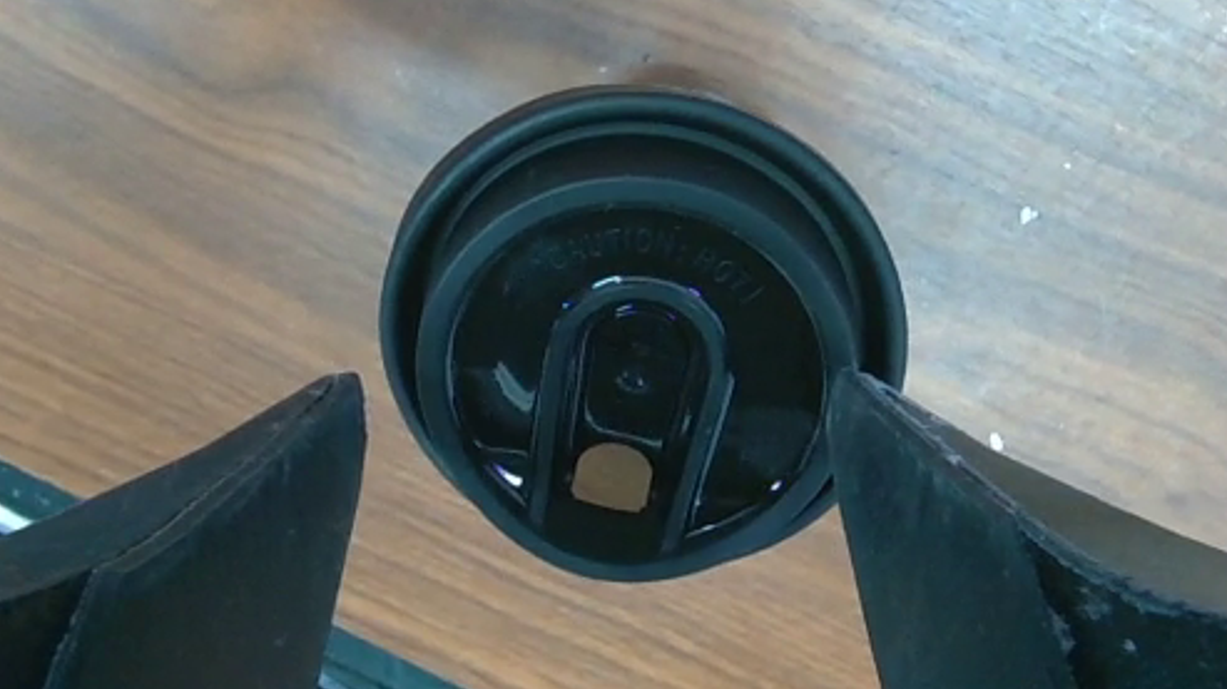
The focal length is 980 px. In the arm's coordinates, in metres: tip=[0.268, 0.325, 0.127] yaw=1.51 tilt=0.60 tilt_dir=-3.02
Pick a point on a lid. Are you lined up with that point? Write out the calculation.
Lid: pixel (640, 369)
Where the gripper would land if lowered straight down: (599, 373)
Gap right in the image: about 0.007 m
Gap up in the image: about 0.001 m
Image right, in the arm's axes = (cos(yaw), sin(yaw)) = (cos(1.51), sin(1.51)) = (0.061, 0.998)
Image up, in the arm's axes = (-sin(yaw), cos(yaw)) = (-0.998, 0.061)
Move = gap right * image right + gap up * image up = 0.007 * (0.061, 0.998) + 0.001 * (-0.998, 0.061) = (-0.001, 0.007) m
New position = tip + move = (0.268, 0.325) + (-0.001, 0.007) = (0.267, 0.332) m
Distance to move = sqrt((-0.001)^2 + 0.007^2) = 0.007 m
Lined up (within 0.02 m)? 0.007 < 0.02, so yes
